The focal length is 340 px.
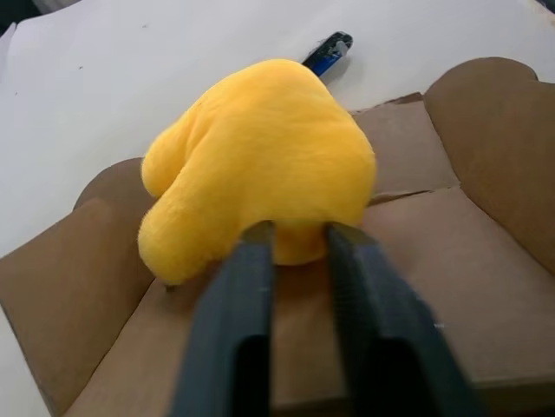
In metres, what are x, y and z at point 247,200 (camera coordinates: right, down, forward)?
(-0.009, -0.003, 0.106)

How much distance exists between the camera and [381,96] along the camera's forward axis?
18.5 cm

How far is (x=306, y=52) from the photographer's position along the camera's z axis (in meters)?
0.23

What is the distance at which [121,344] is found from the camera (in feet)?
0.43

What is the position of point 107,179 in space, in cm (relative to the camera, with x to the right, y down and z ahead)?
(-9.5, -1.7, 19.2)

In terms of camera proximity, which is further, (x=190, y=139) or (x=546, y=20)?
(x=546, y=20)

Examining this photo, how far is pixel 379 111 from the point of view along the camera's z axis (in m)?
0.17

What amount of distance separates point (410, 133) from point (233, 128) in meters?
0.09

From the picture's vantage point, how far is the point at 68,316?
123mm

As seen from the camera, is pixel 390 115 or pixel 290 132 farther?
pixel 390 115

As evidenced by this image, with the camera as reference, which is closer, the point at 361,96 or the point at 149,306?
the point at 149,306

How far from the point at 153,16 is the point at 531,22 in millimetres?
343

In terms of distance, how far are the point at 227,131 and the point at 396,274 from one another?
0.07 m

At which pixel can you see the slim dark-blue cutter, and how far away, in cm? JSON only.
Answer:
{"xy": [327, 54], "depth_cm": 20.4}

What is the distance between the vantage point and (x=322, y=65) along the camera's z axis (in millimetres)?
203

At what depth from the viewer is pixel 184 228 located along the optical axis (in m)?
0.11

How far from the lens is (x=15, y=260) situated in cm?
13.3
